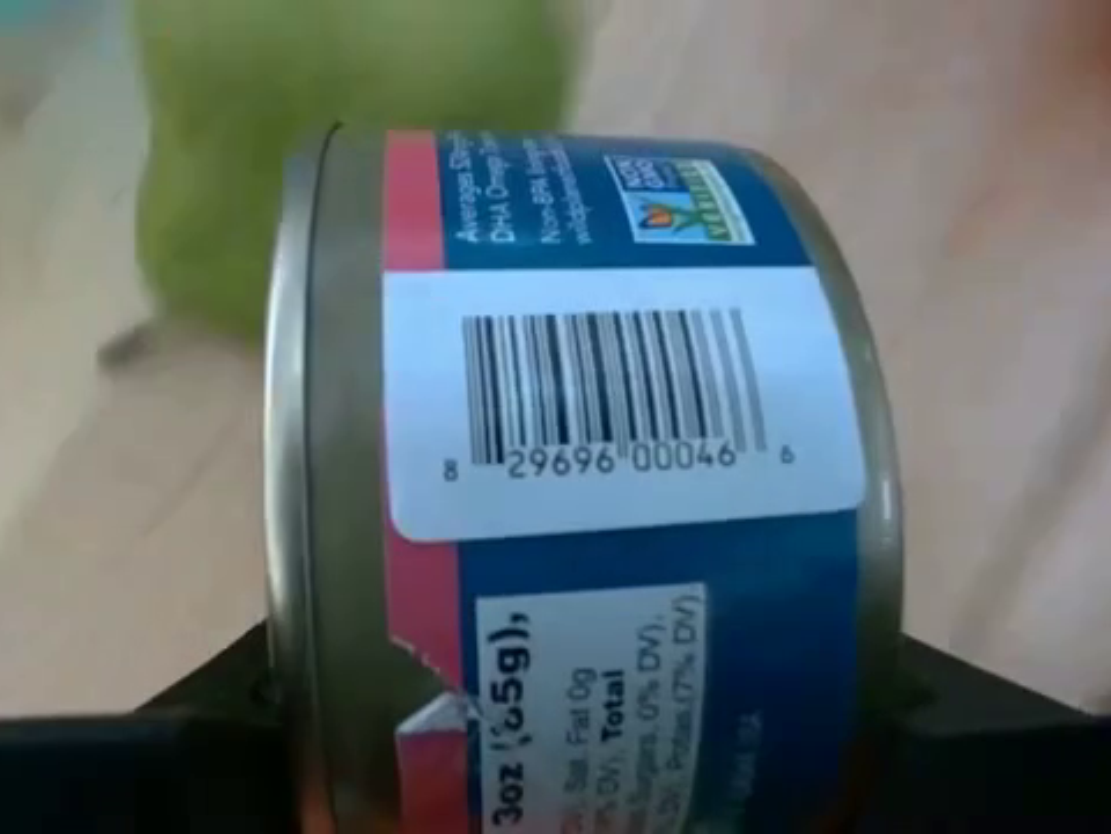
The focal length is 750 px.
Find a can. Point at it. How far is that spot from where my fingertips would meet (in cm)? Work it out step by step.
Where the fingertips would meet: pixel (543, 557), depth ≈ 11.0 cm
Can: pixel (589, 547), depth ≈ 5.8 cm
Ahead = object depth − fingertip depth = 5.8 − 11.0 = -5.2 cm
Right of the fingertips ≈ -0.1 cm
Down from the fingertips ≈ -1.0 cm
Total distance = √(ahead² + right² + down²) = √((-5.2)² + (-0.1)² + (-1.0)²) = 5.3 cm
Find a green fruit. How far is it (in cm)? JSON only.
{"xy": [265, 68], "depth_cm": 16.2}
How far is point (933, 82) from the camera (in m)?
0.176
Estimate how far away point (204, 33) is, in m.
0.162
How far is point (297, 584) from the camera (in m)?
0.057
